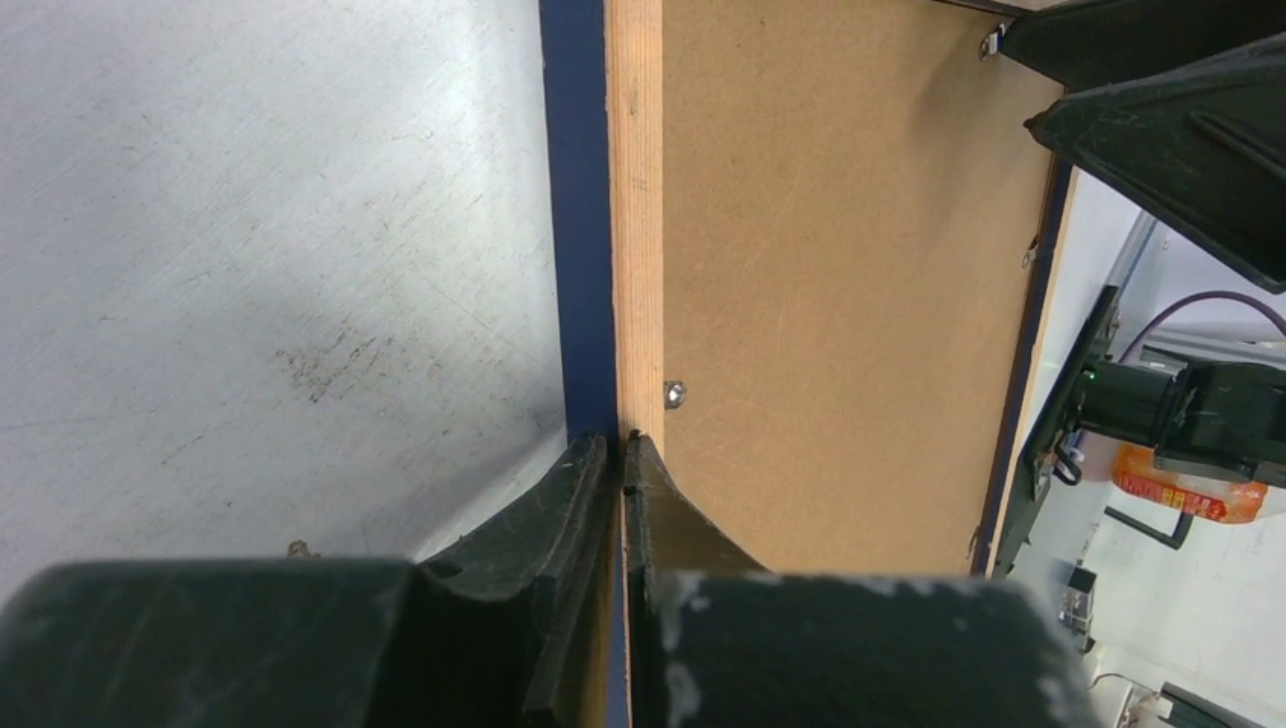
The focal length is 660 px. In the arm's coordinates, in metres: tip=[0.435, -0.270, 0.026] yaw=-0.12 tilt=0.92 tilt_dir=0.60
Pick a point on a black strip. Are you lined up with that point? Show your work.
Black strip: at (1042, 266)
Going straight down, the gripper lands at: (578, 428)
Offset right in the picture ≈ 0.316 m
Offset up in the picture ≈ 0.004 m
Picture right, in the arm's axes = (cos(yaw), sin(yaw)) = (cos(-0.12), sin(-0.12)) = (0.993, -0.120)
Picture up, in the arm's axes = (-sin(yaw), cos(yaw)) = (0.120, 0.993)
Move = offset right · picture right + offset up · picture up = 0.316 · (0.993, -0.120) + 0.004 · (0.120, 0.993) = (0.314, -0.034) m
Target = tip + move = (0.435, -0.270) + (0.314, -0.034) = (0.749, -0.304) m
Distance to move = √(0.314² + (-0.034)²) = 0.316 m
Lined up (within 0.02 m)? 0.316 ≥ 0.02, so no
